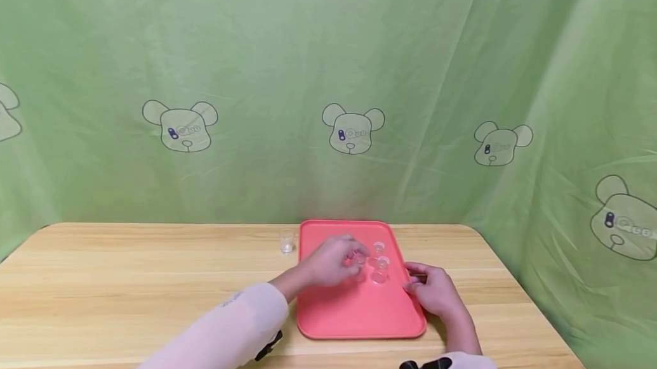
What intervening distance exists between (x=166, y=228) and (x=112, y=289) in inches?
6.11

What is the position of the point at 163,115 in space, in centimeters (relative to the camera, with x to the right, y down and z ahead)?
(-29.4, -13.6, 53.9)

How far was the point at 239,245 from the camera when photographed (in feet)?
2.193

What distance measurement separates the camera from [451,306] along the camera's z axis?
1.604 feet

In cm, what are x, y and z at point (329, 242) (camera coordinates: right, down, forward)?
(0.2, 10.9, 53.1)

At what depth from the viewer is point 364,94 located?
0.556 metres

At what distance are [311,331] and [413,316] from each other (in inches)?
7.07

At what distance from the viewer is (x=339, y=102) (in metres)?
0.564

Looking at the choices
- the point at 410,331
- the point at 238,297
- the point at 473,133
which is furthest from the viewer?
the point at 473,133

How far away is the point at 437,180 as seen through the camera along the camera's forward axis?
27.75 inches

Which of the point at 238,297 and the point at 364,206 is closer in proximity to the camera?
the point at 238,297

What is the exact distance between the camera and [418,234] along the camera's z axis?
0.764 m

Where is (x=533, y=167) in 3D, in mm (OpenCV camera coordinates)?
(421, -40, 630)

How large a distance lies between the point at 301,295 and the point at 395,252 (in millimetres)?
232

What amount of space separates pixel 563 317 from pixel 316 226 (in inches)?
19.90

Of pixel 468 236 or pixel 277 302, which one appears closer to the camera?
pixel 277 302

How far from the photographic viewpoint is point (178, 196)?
66.0cm

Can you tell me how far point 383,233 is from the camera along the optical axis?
0.729m

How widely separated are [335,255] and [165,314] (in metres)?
0.292

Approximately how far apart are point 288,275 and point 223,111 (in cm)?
33.9

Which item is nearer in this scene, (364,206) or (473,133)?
(473,133)

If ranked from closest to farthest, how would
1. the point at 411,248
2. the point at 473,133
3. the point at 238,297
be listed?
1. the point at 238,297
2. the point at 473,133
3. the point at 411,248

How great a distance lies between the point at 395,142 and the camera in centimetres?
63.1
